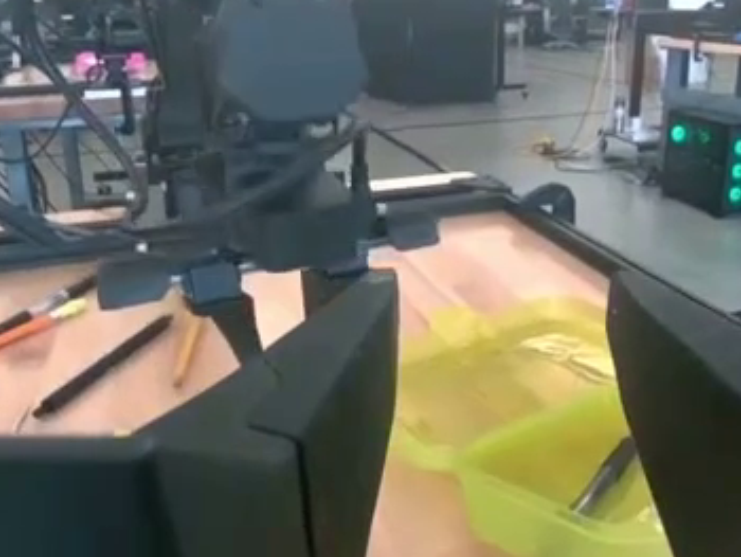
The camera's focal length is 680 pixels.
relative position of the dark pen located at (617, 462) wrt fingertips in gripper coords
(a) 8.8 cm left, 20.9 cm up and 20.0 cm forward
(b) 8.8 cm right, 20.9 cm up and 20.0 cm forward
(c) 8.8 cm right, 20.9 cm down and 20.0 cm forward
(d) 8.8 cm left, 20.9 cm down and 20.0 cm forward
c
